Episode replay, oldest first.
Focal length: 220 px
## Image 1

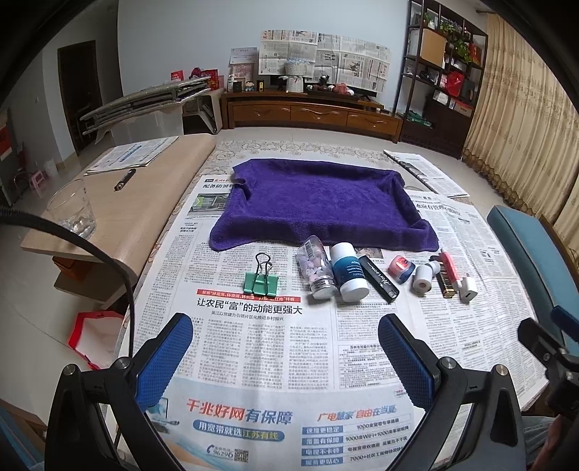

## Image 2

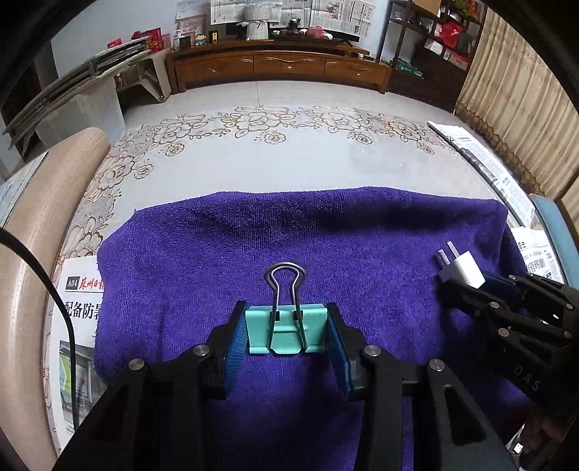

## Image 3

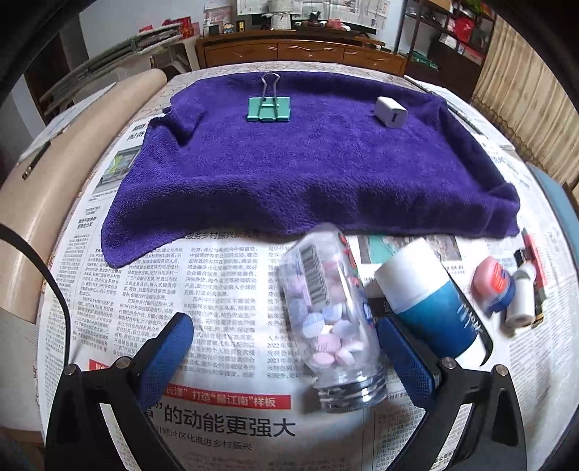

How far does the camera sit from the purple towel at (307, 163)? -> 162 millimetres or so.
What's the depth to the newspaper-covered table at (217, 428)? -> Close to 83 millimetres.
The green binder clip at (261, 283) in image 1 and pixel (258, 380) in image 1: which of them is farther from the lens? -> The farther one is the green binder clip at (261, 283) in image 1.
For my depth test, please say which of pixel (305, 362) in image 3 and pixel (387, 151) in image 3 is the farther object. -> Farther: pixel (387, 151) in image 3
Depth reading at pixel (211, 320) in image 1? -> I'd estimate 247 millimetres.
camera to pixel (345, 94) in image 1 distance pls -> Close to 1667 millimetres.
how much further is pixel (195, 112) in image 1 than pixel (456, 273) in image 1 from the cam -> Pixel (195, 112) in image 1 is 1415 millimetres farther back.
